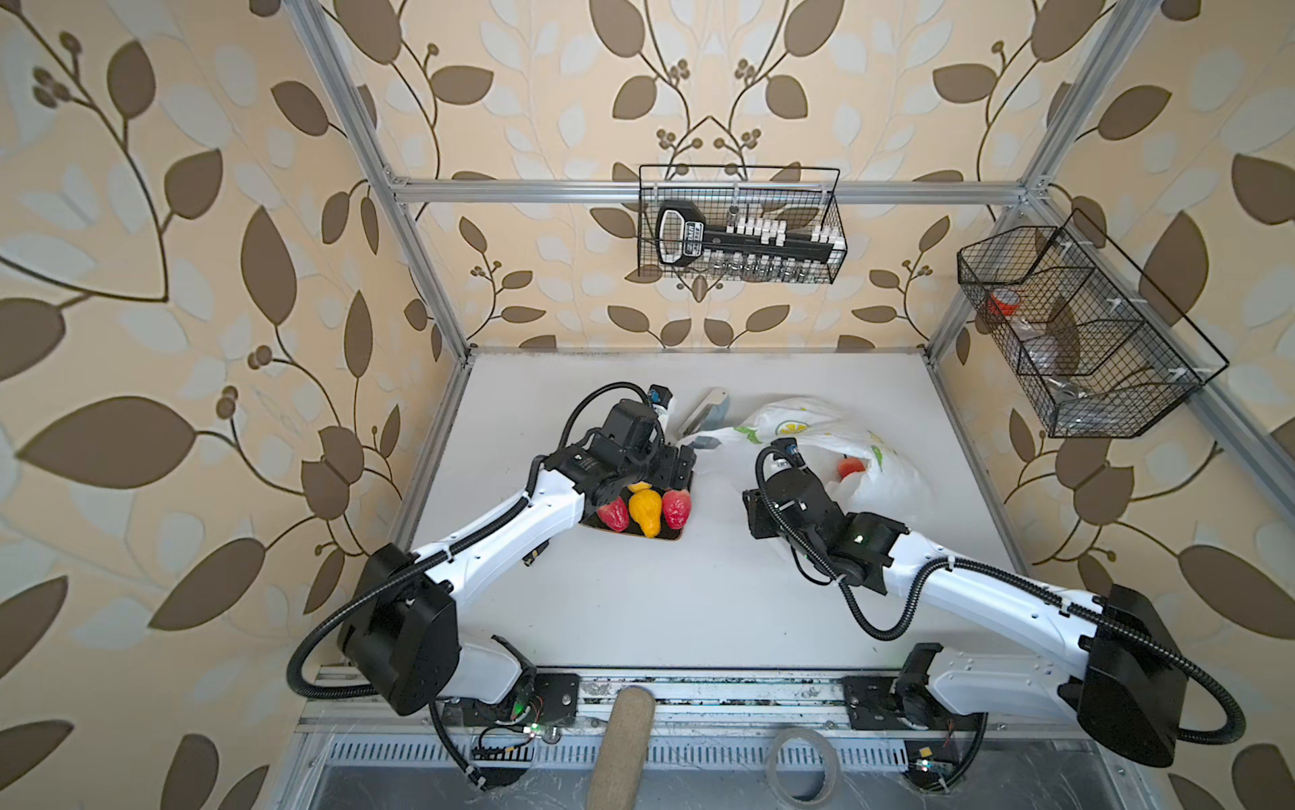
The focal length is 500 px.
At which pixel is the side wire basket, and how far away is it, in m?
(1099, 352), 0.741 m
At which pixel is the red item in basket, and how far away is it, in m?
(1003, 302), 0.894 m
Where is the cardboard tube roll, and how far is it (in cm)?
(620, 757), 67.9 cm
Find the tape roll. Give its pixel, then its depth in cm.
(831, 761), 71.8 cm
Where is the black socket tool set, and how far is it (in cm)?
(765, 247), 84.1 cm
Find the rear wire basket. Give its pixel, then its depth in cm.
(684, 232), 85.0 cm
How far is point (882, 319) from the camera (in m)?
1.19
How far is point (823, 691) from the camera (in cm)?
76.9
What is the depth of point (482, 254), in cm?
106.9
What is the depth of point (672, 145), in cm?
89.2
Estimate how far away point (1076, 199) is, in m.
0.84
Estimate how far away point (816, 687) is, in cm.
77.1
